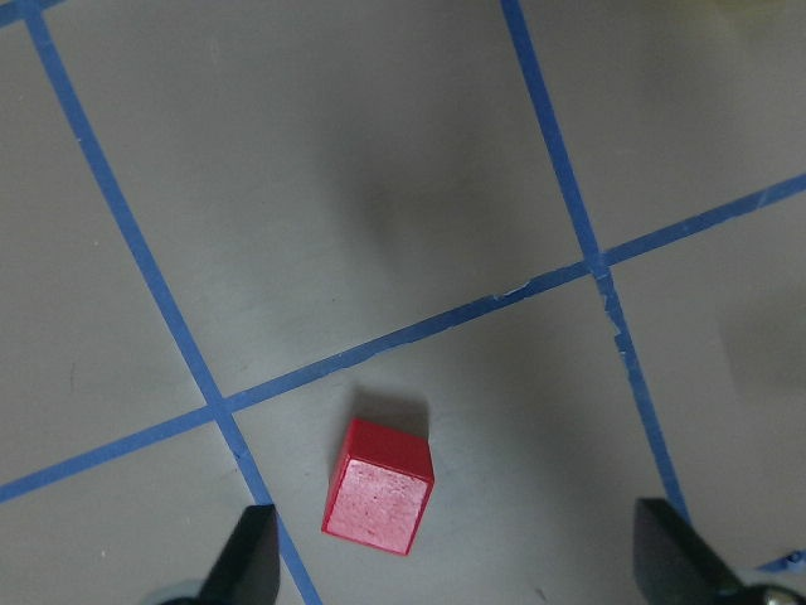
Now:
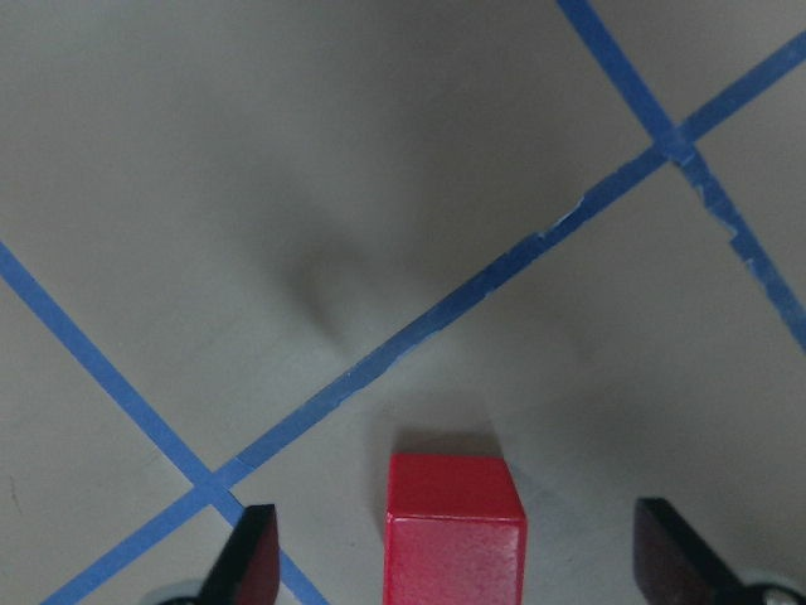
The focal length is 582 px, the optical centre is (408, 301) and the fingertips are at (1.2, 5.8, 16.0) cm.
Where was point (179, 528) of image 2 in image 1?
[187, 432]
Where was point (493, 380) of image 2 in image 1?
[436, 385]
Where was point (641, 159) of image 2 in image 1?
[573, 267]
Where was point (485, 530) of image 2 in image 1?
[406, 480]
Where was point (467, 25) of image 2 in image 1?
[487, 148]
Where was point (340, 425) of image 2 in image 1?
[323, 389]
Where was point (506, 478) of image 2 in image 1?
[427, 452]
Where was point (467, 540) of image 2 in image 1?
[393, 484]
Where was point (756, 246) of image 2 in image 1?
[630, 344]
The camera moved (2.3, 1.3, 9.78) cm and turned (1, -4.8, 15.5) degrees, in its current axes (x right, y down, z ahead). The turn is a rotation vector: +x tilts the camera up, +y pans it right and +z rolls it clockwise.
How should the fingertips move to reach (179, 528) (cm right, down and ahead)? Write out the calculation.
In image 1: (187, 432)
Lens distortion: small
With the camera's turn undone = (187, 432) rotated by (-1, 4.8, -15.5) degrees = (283, 486)
Disparity in x = 283 − 179 = 104 px
Pixels from centre = 283 − 408 = -125 px
Depth = (focal length × move right − pixels from centre × move ahead) ÷ disparity = (582 × 2.3 − (-125) × 9.78) ÷ 104 = (1338.6 − (-1222.5)) ÷ 104 = 2561.1 ÷ 104 = 24.6 cm
Right of the camera = (x − centre x) × depth ÷ focal length = (179 − 408) × 24.6 ÷ 582 = -9.7 cm
Down from the camera = (y − centre y) × depth ÷ focal length = (528 − 301) × 24.6 ÷ 582 = 9.6 cm
From the fingertips = (right, down, depth) − fingertips = (-9.7, 9.6, 24.6) − (1.2, 5.8, 16.0) = (-10.9, 3.8, 8.6) cm
Is that point where the fingertips would close? no
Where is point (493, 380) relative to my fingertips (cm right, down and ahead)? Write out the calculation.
In image 1: (436, 385)
Lens distortion: small
With the camera's turn undone = (436, 385) rotated by (-1, 4.8, -15.5) degrees = (508, 379)
Disparity in x = 508 − 493 = 15 px
Pixels from centre = 508 − 408 = 100 px
Depth = (focal length × move right − pixels from centre × move ahead) ÷ disparity = (582 × 2.3 − 100 × 9.78) ÷ 15 = (1338.6 − 978) ÷ 15 = 360.6 ÷ 15 = 24.0 cm
Right of the camera = (x − centre x) × depth ÷ focal length = (493 − 408) × 24.0 ÷ 582 = 3.5 cm
Down from the camera = (y − centre y) × depth ÷ focal length = (380 − 301) × 24.0 ÷ 582 = 3.3 cm
From the fingertips = (right, down, depth) − fingertips = (3.5, 3.3, 24.0) − (1.2, 5.8, 16.0) = (2.3, -2.5, 8.0) cm
Is that point where the fingertips would close? no
